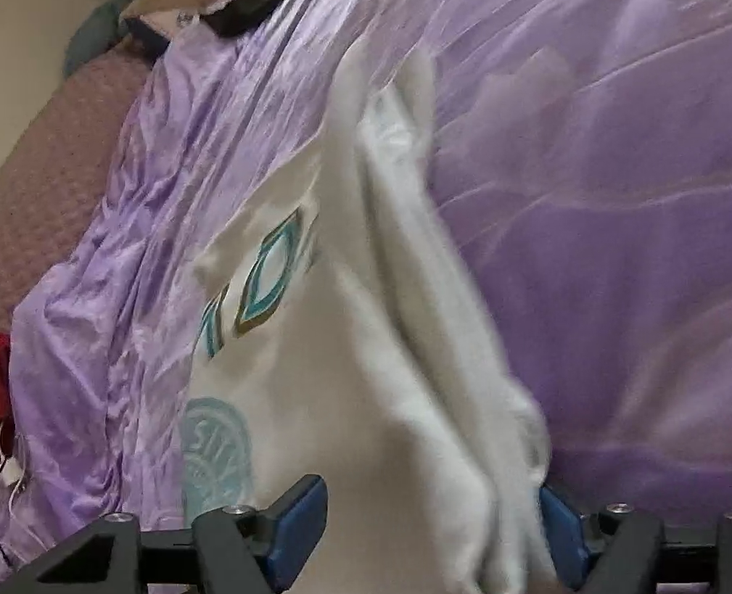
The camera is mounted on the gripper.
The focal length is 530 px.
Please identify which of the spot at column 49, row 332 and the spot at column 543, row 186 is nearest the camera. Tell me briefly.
The nearer one is the spot at column 543, row 186.
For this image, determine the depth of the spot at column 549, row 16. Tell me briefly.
The depth is 7.9 inches.
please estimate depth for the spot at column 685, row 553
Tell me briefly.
Depth: 2.8 inches.
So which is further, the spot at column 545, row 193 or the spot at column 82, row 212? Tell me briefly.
The spot at column 82, row 212 is further away.
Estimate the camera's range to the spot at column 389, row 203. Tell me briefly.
6.9 inches.
